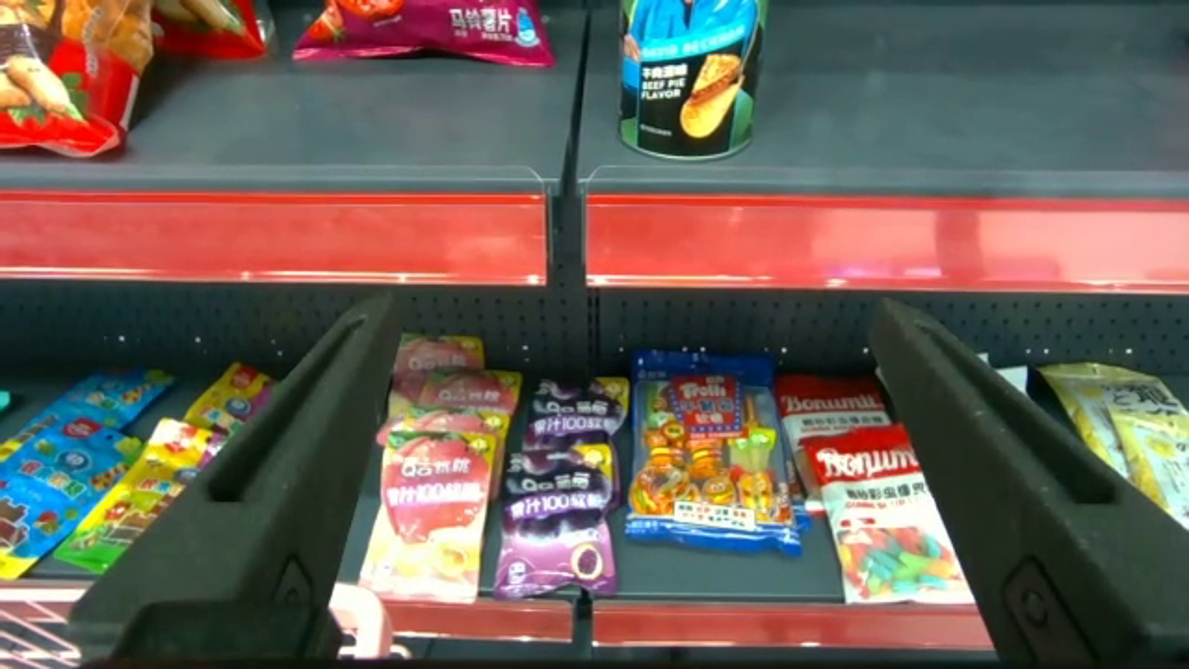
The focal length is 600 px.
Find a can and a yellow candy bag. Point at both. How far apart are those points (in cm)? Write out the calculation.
Can: pixel (692, 39), depth ≈ 24.2 cm
Yellow candy bag: pixel (1100, 391), depth ≈ 69.8 cm
Difference across the image ≈ 57.8 cm
Depth difference = 69.8 − 24.2 = 45.6 cm
Straight-line distance = √(difference across the image² + depth difference²) = √(57.8² + 45.6²) = 73.6 cm
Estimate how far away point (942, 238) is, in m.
0.251
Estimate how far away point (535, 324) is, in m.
0.697
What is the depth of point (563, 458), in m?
0.628
